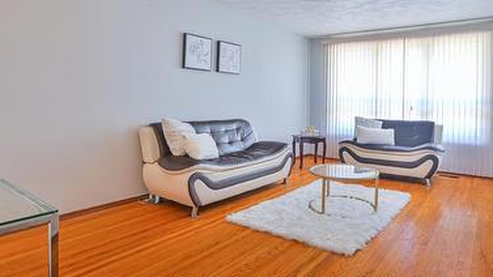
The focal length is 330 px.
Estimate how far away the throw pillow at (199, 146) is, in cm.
333.6
